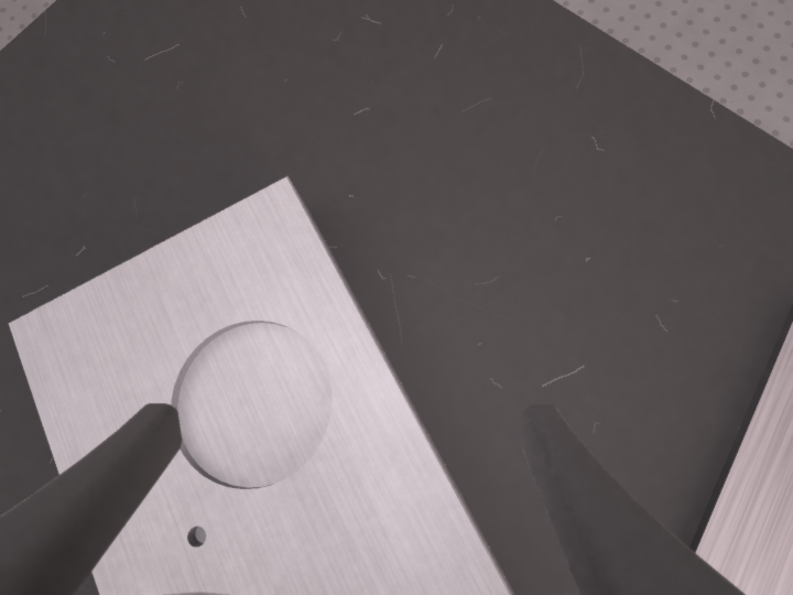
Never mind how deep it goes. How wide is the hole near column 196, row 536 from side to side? 5 mm
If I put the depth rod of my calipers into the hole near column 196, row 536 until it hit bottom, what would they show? 4 mm
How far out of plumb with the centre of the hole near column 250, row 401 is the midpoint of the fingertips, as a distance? 30 mm
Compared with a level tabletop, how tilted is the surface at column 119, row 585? 0°
